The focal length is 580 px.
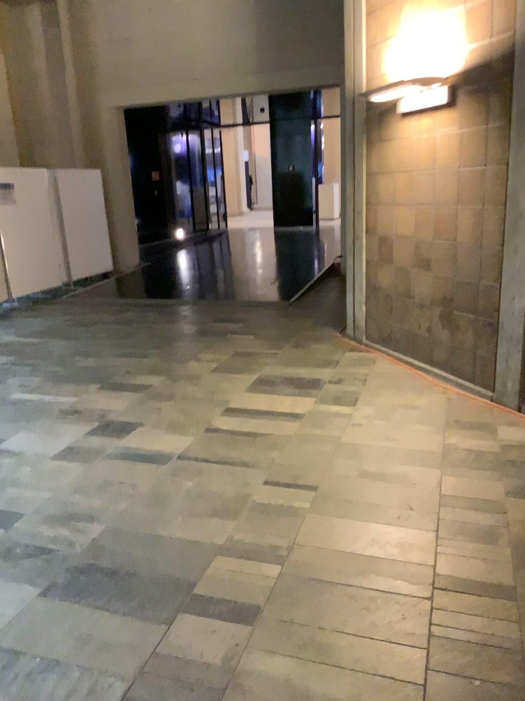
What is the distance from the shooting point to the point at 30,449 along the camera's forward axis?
3.62 metres

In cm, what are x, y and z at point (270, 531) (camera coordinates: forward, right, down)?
(269, 4, 87)

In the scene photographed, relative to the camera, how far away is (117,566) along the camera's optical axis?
2.48 meters

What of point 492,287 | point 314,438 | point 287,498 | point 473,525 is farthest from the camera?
point 492,287

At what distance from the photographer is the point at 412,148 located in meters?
4.50

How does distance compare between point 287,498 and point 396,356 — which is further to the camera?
point 396,356

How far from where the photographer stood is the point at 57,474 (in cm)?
331

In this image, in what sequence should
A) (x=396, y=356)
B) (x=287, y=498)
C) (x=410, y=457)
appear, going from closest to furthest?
(x=287, y=498)
(x=410, y=457)
(x=396, y=356)

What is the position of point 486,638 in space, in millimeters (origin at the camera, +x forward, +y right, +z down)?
(2006, 777, 1016)

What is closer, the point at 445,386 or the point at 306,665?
the point at 306,665

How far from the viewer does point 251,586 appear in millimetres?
2334

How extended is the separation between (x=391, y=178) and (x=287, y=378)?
6.11 ft

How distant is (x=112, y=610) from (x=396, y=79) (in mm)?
4133

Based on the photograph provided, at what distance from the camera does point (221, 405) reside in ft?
13.7

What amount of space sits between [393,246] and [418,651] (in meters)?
3.52

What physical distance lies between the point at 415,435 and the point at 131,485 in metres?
1.72

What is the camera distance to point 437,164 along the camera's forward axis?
4258mm

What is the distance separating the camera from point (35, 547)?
264cm

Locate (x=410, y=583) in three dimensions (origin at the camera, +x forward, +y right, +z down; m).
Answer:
(2.30, 0.59, 0.95)

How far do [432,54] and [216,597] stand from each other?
379cm

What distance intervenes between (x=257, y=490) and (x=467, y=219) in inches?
94.3

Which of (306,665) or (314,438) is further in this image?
(314,438)

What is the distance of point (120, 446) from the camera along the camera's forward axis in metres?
3.62
